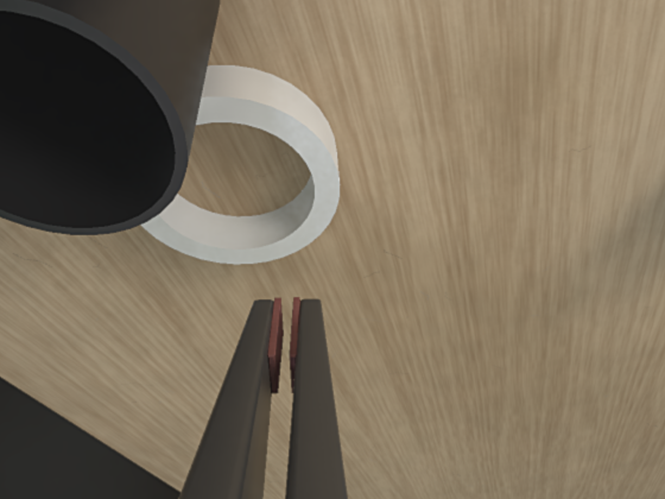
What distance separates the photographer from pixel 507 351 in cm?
40.5

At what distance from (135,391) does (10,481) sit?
42.4 cm

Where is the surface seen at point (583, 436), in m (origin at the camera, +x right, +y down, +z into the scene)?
(0.256, 0.190, 0.538)

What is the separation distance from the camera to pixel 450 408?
474 millimetres

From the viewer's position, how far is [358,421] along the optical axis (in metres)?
0.48

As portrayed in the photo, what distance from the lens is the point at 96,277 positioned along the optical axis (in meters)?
0.32

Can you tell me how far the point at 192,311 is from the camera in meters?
0.35

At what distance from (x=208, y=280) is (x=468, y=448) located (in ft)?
1.19

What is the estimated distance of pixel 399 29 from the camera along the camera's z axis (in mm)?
215

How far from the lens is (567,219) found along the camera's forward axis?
30.1 cm

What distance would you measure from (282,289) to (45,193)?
0.19m

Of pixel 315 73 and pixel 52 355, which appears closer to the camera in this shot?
pixel 315 73

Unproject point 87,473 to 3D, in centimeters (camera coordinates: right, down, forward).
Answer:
(-39.0, 35.6, 83.2)

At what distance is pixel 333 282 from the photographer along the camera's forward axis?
332mm

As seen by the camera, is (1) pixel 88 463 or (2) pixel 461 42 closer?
(2) pixel 461 42

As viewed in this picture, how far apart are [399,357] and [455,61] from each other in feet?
0.79

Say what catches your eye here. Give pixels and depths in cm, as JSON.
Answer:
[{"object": "mug", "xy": [73, 100], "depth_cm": 18.4}]

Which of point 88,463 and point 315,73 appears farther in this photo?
point 88,463
